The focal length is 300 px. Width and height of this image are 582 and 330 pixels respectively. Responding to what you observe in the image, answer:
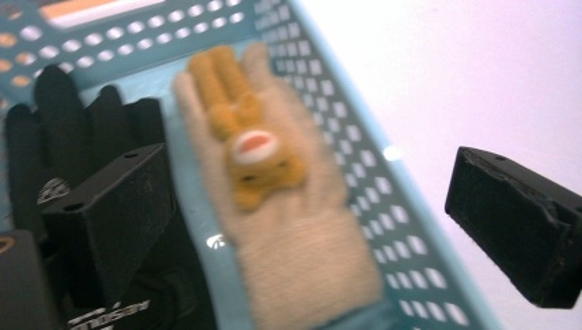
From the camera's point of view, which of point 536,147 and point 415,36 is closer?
point 536,147

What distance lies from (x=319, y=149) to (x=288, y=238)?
58 mm

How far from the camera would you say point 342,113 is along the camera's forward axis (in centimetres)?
15.9

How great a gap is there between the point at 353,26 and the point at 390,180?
0.189 meters

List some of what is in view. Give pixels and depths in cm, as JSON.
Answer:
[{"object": "small orange plush animal", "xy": [257, 161], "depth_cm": 16.0}, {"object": "beige glove", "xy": [288, 227], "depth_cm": 17.5}, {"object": "black glove", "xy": [62, 145], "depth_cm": 18.4}]

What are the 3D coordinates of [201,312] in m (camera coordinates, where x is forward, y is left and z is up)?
(0.162, 0.049, -0.080)

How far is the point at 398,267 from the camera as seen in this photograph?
0.158 m

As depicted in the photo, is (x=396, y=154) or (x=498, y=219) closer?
(x=498, y=219)

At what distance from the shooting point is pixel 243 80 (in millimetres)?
206

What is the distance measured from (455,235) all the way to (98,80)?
0.286 m

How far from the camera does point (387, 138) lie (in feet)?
0.749

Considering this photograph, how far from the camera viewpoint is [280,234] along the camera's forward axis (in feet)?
0.572

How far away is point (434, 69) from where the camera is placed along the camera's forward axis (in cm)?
25.7

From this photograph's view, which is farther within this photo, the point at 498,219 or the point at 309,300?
the point at 309,300

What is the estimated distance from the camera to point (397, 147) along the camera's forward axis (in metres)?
0.225

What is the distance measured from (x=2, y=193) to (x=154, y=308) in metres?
0.120

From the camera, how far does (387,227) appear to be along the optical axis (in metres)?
0.154

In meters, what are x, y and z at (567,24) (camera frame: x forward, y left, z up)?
(0.282, -0.262, 0.134)
